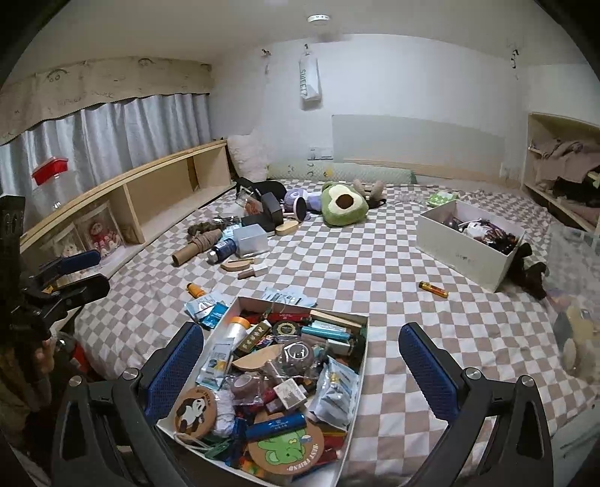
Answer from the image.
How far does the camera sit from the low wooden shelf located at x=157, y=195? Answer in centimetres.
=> 103.0 cm.
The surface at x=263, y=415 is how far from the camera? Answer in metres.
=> 0.275 m.
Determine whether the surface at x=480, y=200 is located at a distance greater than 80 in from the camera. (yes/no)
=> No.
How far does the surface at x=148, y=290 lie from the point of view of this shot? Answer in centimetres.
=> 54.8 cm.
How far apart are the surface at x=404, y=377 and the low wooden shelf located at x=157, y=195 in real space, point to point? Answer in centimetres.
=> 129.5 cm.
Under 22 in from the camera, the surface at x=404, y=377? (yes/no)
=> Yes.
